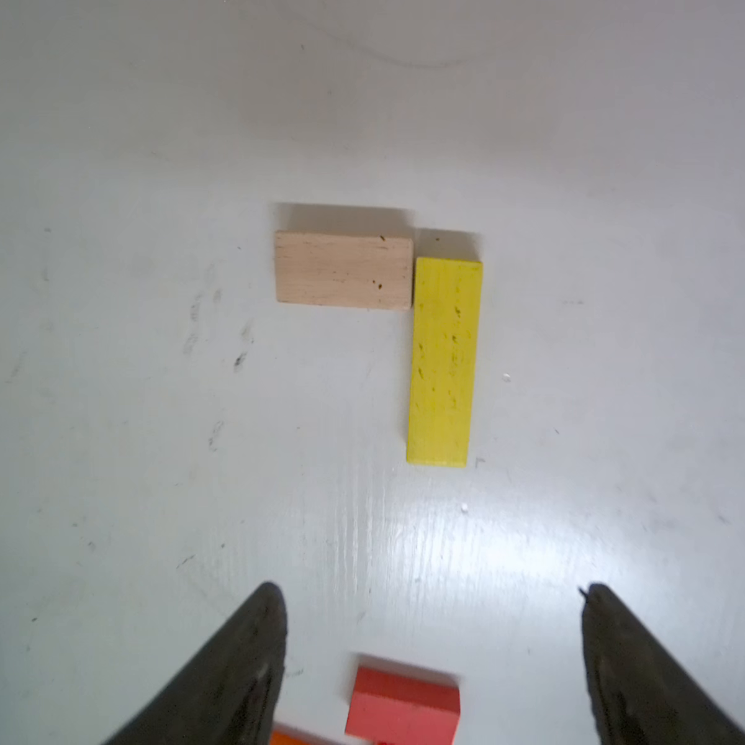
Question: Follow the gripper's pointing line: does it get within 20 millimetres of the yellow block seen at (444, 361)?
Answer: yes

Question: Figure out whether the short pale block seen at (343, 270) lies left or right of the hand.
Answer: left

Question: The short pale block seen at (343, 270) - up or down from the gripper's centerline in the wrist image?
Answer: up

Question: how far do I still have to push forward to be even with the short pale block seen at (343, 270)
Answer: 114 millimetres

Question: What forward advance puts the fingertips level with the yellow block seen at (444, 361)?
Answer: 105 millimetres

